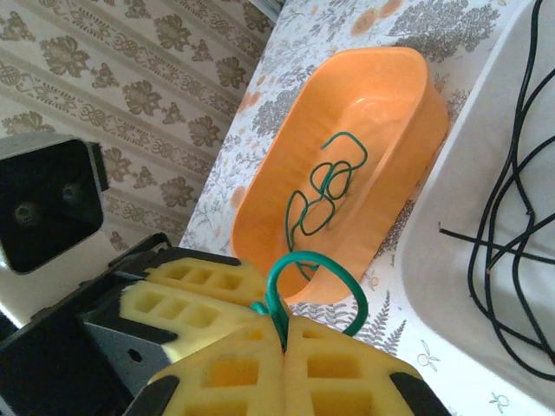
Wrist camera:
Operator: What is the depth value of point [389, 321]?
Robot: 0.272m
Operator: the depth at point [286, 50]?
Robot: 0.592m
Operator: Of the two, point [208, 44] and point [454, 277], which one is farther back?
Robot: point [208, 44]
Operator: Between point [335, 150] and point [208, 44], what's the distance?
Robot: 0.452m
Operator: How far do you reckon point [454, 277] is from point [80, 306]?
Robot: 0.233m
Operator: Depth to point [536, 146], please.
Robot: 0.230m
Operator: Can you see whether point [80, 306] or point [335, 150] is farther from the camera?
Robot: point [335, 150]
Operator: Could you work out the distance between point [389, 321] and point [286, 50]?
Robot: 0.493m
